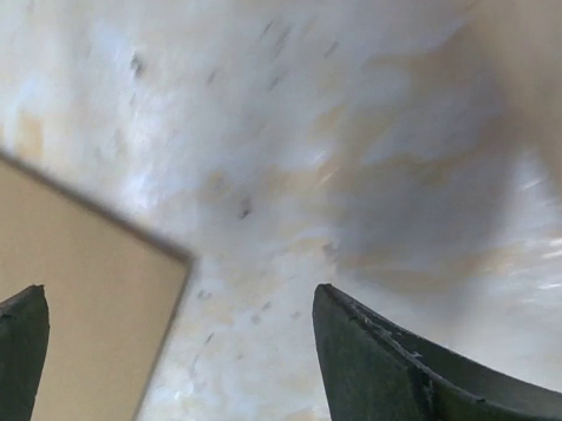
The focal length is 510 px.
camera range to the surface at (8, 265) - 20.9cm.
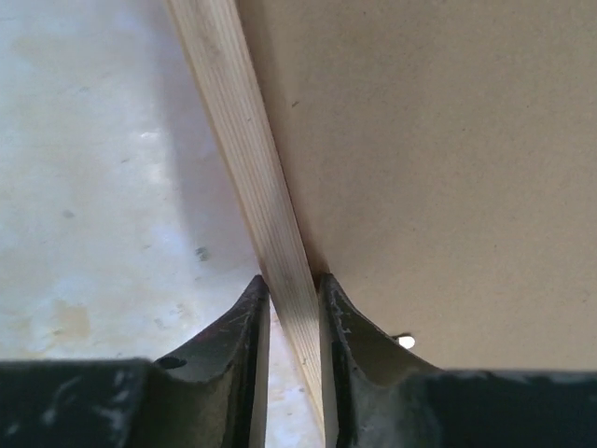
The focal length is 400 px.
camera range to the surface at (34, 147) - 11.7cm.
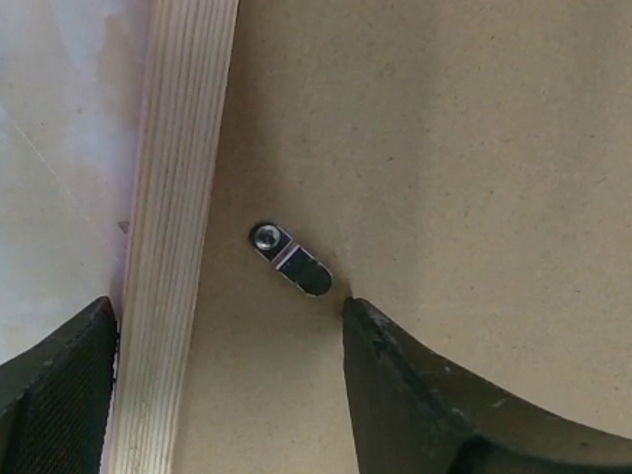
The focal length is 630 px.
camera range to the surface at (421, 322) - 16.6cm.
